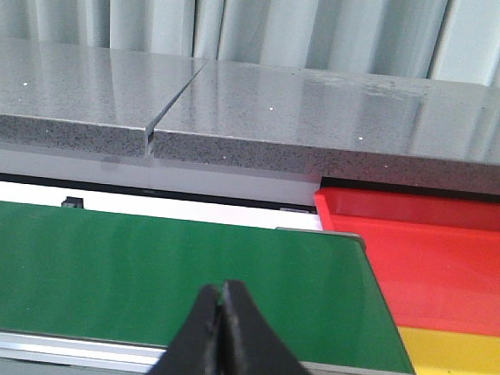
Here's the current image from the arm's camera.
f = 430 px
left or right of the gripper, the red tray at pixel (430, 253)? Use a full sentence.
The lateral correction needed for the red tray at pixel (430, 253) is to the right.

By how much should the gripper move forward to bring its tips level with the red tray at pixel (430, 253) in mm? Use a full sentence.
For the fingertips to be even with the red tray at pixel (430, 253), the arm must advance 328 mm.

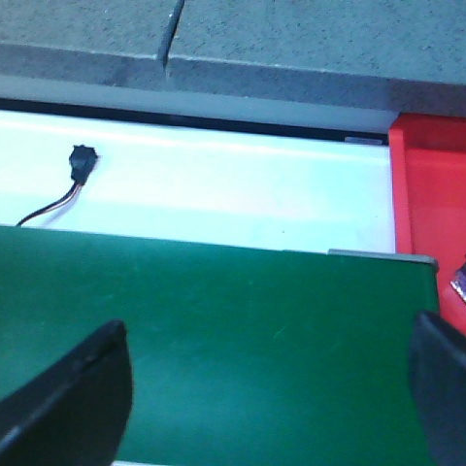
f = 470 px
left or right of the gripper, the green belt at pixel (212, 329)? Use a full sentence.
The lateral correction needed for the green belt at pixel (212, 329) is to the left.

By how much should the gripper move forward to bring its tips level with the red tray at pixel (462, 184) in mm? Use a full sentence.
For the fingertips to be even with the red tray at pixel (462, 184), the arm must advance 334 mm.

